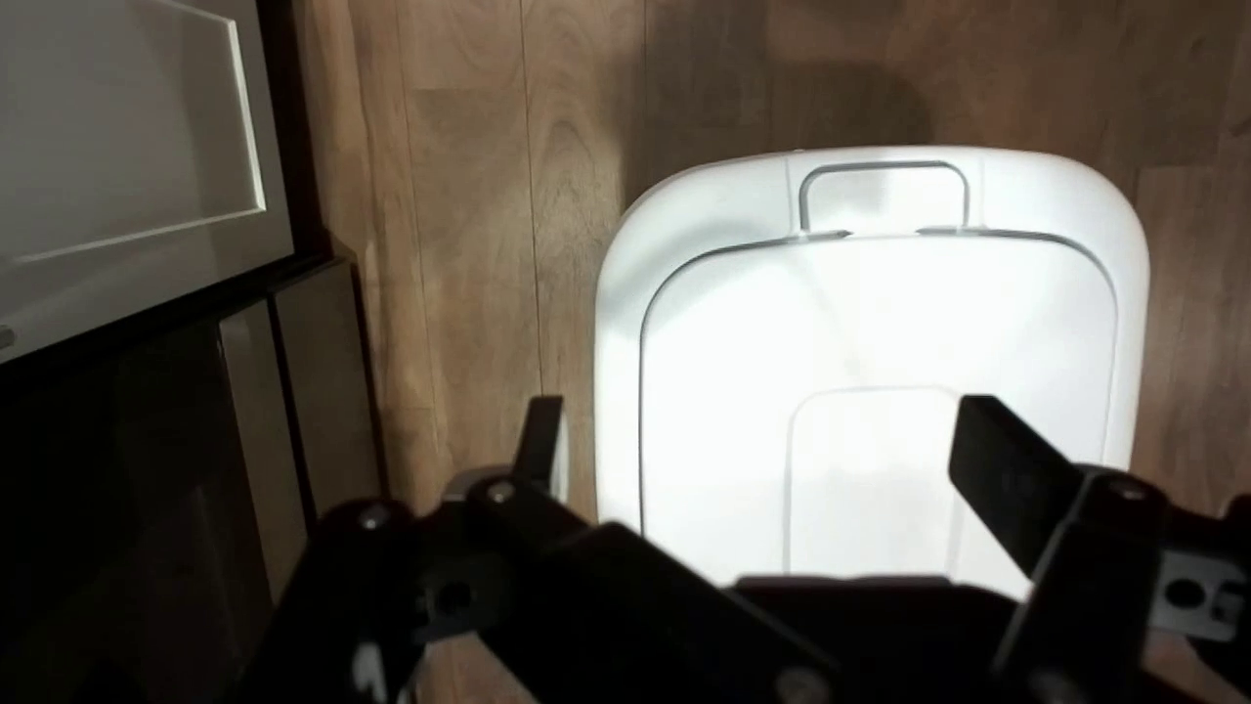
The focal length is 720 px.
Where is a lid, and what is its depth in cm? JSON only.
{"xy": [742, 322], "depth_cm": 38.7}
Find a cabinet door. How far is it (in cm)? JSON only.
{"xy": [127, 147], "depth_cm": 54.6}
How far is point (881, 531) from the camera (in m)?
0.423
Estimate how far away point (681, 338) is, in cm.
38.8
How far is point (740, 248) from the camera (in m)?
0.379
